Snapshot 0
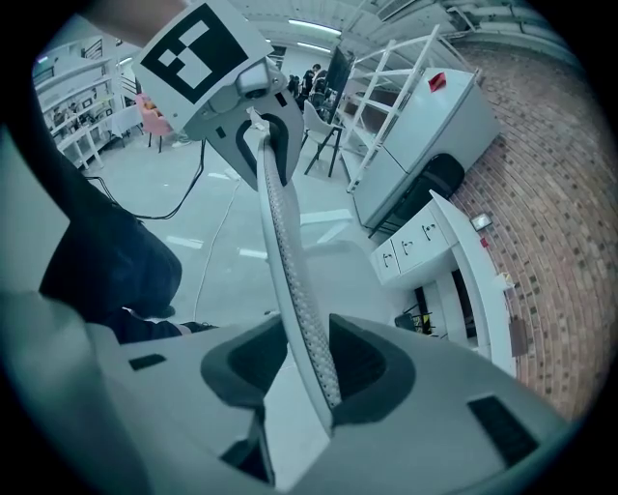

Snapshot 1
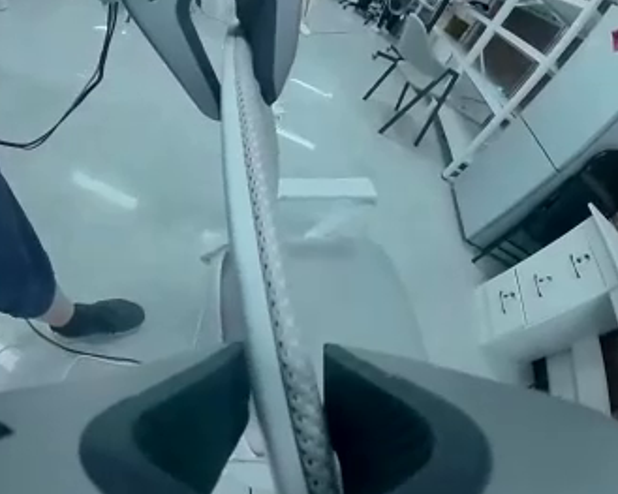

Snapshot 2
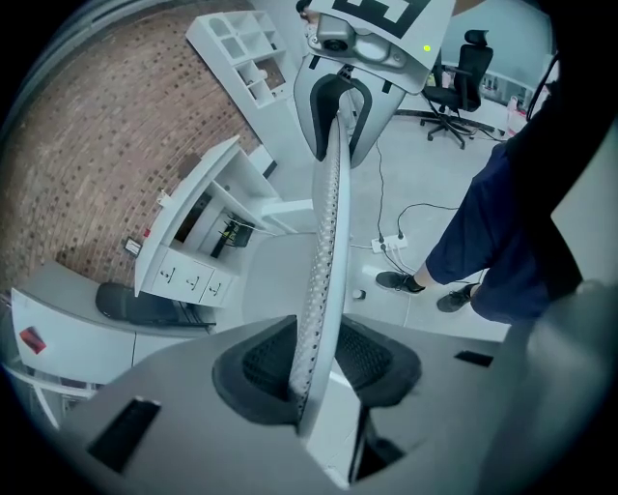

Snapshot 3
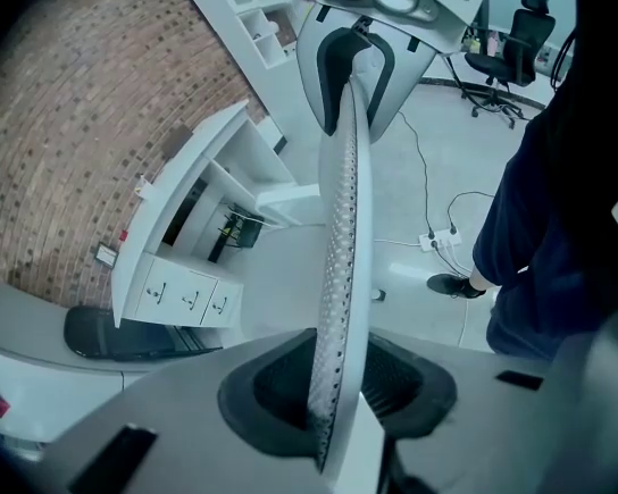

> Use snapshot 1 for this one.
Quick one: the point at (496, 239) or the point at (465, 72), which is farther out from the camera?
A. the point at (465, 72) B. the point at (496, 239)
A. the point at (465, 72)
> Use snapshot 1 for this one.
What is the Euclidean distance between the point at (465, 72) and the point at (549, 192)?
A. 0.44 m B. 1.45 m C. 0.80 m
B. 1.45 m
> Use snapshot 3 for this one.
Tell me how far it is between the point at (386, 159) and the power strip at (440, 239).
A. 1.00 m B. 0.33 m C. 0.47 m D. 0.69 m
D. 0.69 m
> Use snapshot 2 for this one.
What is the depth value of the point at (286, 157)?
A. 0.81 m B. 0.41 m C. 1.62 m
C. 1.62 m
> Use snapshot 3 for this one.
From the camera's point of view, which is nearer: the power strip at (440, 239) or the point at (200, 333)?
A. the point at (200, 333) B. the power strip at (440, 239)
B. the power strip at (440, 239)
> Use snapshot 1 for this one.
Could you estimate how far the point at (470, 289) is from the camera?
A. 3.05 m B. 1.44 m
B. 1.44 m
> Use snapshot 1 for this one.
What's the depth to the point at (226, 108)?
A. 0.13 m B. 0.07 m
A. 0.13 m
